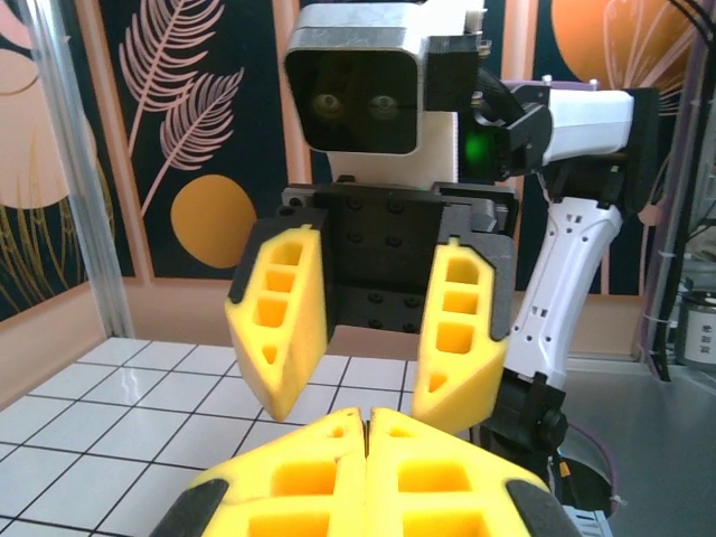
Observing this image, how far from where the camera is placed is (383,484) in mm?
63

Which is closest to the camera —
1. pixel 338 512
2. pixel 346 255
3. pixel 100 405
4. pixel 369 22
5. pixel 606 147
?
pixel 338 512

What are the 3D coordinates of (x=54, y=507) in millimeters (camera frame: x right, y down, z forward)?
(-343, 269, 498)

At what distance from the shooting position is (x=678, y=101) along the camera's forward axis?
618mm

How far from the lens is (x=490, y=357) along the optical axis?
0.414 ft

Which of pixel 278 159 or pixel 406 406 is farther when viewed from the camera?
pixel 278 159

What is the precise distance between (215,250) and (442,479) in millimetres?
833

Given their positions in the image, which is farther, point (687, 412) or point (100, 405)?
point (100, 405)

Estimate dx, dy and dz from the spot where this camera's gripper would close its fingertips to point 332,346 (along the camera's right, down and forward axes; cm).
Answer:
(-4.6, 11.0, 75.5)

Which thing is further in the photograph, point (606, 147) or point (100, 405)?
point (100, 405)

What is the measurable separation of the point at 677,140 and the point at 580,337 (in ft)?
1.099

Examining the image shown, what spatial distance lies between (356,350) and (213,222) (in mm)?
363

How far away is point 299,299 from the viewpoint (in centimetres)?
14.3

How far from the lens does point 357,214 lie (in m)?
0.176

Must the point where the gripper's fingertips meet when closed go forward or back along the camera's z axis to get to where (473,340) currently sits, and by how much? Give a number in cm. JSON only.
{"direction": "forward", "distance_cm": 3.7}

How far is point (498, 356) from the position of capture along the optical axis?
12.7 centimetres

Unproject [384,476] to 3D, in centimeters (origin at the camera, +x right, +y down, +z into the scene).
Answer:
(0.4, 3.1, 6.6)

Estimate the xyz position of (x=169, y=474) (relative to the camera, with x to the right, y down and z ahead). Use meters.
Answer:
(-0.228, 0.250, 0.537)

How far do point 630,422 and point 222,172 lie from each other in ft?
2.468

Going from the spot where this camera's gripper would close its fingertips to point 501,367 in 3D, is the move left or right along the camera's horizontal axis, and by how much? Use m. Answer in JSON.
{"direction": "right", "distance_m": 0.042}

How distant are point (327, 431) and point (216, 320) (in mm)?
867

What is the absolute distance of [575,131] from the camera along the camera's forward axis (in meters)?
0.359

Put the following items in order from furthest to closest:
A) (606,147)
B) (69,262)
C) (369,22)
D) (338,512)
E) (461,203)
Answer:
(69,262) → (606,147) → (461,203) → (369,22) → (338,512)

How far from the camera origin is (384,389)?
2.264 ft

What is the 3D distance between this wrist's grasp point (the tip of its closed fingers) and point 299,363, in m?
0.056

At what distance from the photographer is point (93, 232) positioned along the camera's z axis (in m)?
0.862

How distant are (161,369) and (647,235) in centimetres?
82.6
